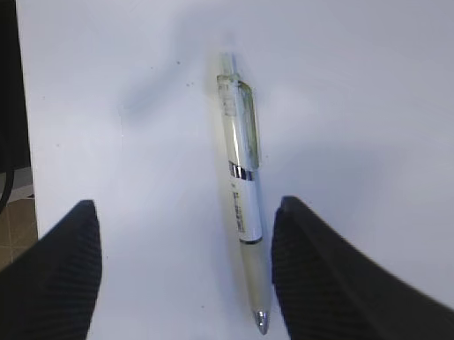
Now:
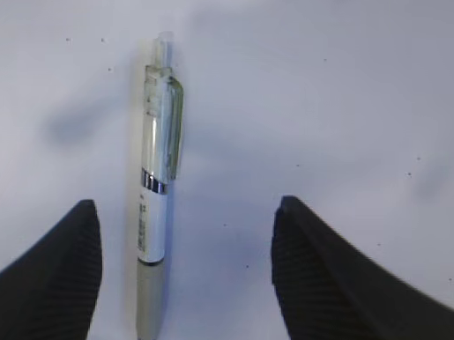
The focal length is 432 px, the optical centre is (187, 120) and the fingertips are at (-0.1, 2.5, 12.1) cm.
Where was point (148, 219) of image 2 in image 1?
[242, 204]
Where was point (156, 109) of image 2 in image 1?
[232, 110]
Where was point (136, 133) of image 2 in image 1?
[219, 133]
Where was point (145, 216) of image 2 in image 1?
[238, 201]
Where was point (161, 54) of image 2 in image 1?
[228, 64]
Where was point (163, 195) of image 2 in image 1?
[251, 181]
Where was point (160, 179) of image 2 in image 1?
[246, 168]
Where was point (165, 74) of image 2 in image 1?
[234, 79]
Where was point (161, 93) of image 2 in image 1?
[234, 96]
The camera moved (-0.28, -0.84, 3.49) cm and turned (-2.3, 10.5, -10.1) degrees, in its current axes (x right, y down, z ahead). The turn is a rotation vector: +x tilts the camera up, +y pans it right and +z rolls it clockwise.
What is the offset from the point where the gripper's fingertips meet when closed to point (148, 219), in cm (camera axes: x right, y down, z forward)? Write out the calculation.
In image 1: (242, 204)
Lens distortion: small
Corrected for the turn = (242, 204) rotated by (2.3, -10.5, 10.1) degrees = (149, 187)
Parallax in y = 187 - 219 = -32 px
Pixels from centre = 187 - 120 = 67 px
Depth = (focal length * move down - pixels from centre * move ahead) / parallax = (432 * (-0.84) - 67 * 3.49) / (-32) = (-362.88 - 233.83) / (-32) = -596.71 / (-32) = 18.6 cm
Right of the camera = (x - centre x) * depth / focal length = (148 - 187) * 18.6 / 432 = -1.7 cm
Down from the camera = (y - centre y) * depth / focal length = (219 - 120) * 18.6 / 432 = 4.3 cm
From the fingertips = (right, down, depth) - fingertips = (-1.7, 4.3, 18.6) - (-0.1, 2.5, 12.1) = (-1.6, 1.8, 6.5) cm
If I closed now, would that point be between the fingertips? no
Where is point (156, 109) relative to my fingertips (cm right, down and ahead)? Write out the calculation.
In image 1: (232, 110)
Lens distortion: small
Corrected for the turn = (232, 110) rotated by (2.3, -10.5, 10.1) degrees = (156, 94)
Parallax in y = 94 - 109 = -15 px
Pixels from centre = 94 - 120 = -26 px
Depth = (focal length * move down - pixels from centre * move ahead) / parallax = (432 * (-0.84) - (-26) * 3.49) / (-15) = (-362.88 - (-90.74)) / (-15) = -272.14 / (-15) = 18.1 cm
Right of the camera = (x - centre x) * depth / focal length = (156 - 187) * 18.1 / 432 = -1.3 cm
Down from the camera = (y - centre y) * depth / focal length = (109 - 120) * 18.1 / 432 = -0.5 cm
From the fingertips = (right, down, depth) - fingertips = (-1.3, -0.5, 18.1) - (-0.1, 2.5, 12.1) = (-1.2, -3.0, 6.0) cm
If I closed now, would that point be between the fingertips? no
